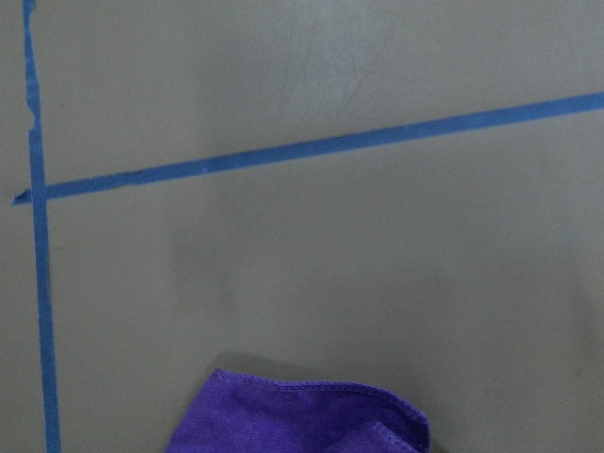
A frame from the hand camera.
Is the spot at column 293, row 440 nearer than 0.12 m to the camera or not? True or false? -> false
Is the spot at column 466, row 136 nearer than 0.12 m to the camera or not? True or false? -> false
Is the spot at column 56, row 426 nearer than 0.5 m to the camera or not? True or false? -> true
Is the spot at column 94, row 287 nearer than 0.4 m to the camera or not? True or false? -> true
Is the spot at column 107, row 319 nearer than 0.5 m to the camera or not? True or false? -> true
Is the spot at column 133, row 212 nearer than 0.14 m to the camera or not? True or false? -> false
